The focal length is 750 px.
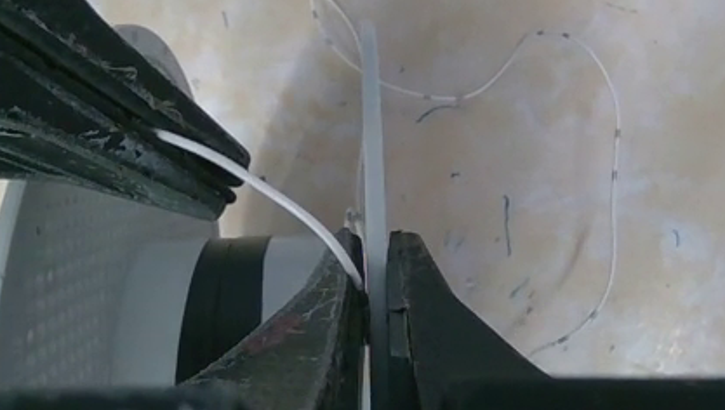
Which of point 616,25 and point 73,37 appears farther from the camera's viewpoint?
point 616,25

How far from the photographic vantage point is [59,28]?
0.103 metres

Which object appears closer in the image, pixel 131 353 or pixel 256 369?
pixel 256 369

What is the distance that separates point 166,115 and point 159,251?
0.088m

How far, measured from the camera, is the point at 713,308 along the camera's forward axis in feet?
0.947

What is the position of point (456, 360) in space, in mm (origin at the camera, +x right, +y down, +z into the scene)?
(11, 17, 85)

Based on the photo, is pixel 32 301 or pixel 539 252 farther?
pixel 539 252

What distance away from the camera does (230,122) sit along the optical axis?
333mm

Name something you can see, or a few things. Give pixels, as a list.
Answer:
- whitish cable (618, 153)
- black hub (242, 292)

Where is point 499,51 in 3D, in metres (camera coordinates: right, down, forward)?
(0.057, -0.064, 0.307)

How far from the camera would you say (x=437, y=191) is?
31.3cm

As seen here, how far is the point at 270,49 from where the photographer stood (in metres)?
0.329

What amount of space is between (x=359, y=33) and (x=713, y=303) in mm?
180

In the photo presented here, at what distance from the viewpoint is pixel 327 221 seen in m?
0.323

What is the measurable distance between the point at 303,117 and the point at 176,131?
0.674 ft

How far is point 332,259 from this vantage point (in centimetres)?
12.7

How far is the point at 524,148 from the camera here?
0.305m

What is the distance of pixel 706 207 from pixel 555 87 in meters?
0.076
